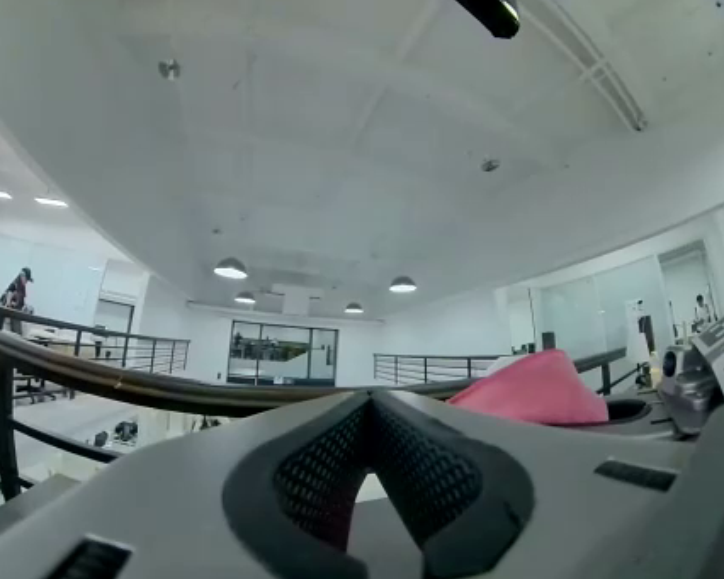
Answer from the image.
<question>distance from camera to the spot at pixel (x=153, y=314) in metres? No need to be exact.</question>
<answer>Its depth is about 4.6 m.</answer>
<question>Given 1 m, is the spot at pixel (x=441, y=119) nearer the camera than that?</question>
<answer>No.</answer>
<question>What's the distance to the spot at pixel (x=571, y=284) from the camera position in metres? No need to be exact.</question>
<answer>About 4.5 m.</answer>
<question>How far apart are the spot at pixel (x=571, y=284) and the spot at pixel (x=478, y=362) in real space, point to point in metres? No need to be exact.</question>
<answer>Approximately 2.6 m.</answer>
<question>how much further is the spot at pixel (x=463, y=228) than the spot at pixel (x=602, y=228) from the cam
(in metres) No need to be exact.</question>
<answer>Depth difference is 2.3 m.</answer>
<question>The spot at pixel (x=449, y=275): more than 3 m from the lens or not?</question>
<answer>Yes.</answer>
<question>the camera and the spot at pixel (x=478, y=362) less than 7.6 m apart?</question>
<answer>Yes.</answer>
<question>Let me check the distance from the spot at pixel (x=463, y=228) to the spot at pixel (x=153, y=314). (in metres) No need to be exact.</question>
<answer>About 6.6 m apart.</answer>
